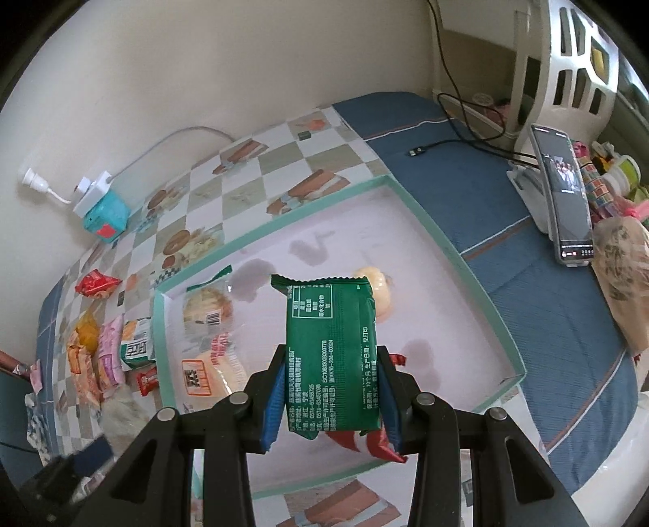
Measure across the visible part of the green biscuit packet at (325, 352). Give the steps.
Actual span ~ 3.8 cm
Endpoints: (286, 357), (376, 346)
Span in the image = sqrt((376 - 286)**2 + (357 - 346)**2) = 91 px
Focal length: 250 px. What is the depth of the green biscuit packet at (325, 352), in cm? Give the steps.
Depth = focal length * actual span / span in the image = 250 * 3.8 / 91 = 10.4 cm
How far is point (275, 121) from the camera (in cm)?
39.6
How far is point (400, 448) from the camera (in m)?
0.062
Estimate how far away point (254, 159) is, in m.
0.349
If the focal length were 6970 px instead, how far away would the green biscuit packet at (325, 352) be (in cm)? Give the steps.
Depth = focal length * actual span / span in the image = 6970 * 3.8 / 91 = 291.1 cm
